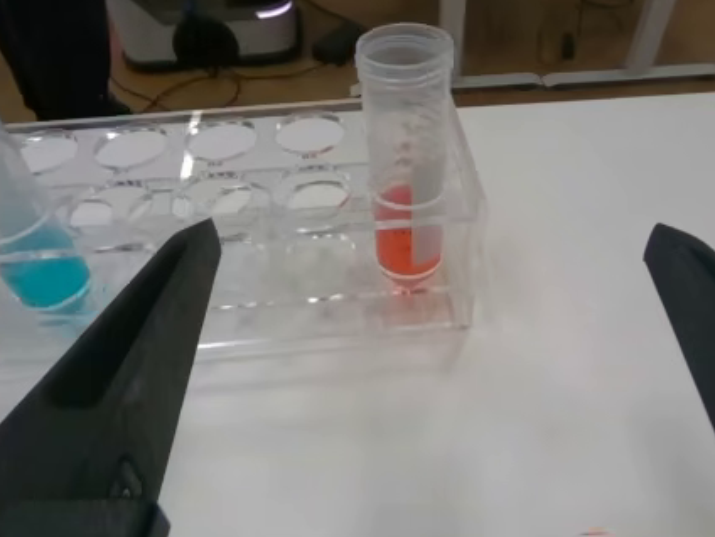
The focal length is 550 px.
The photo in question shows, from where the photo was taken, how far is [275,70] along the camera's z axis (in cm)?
178.3

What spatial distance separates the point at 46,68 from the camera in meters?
1.173

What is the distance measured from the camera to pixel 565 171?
0.303 metres

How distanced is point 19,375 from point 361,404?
0.145m

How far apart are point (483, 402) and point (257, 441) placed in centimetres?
8.9

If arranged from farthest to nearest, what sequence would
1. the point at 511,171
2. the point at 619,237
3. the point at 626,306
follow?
the point at 511,171 → the point at 619,237 → the point at 626,306

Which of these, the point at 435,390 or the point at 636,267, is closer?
the point at 435,390

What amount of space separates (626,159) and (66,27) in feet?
3.856

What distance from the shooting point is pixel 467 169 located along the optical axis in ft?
0.643

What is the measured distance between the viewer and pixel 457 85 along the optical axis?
1.620m

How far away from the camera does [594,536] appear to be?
0.180 m

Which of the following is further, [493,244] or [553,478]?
[493,244]

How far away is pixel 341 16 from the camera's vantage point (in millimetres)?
2033

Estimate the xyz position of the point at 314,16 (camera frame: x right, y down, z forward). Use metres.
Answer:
(-0.158, -0.948, 2.040)

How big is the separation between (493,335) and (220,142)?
14.1cm

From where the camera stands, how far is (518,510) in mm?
188

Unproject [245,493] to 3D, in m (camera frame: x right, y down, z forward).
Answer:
(-0.040, 0.080, 0.198)

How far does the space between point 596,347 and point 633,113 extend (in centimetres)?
18.7

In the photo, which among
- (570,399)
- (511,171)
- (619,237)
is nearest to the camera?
(570,399)

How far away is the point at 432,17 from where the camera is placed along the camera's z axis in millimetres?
1992

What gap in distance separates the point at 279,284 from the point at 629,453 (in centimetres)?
16.0

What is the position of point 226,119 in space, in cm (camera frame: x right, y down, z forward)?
(-5.5, -6.3, 23.4)

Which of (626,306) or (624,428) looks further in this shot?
(626,306)
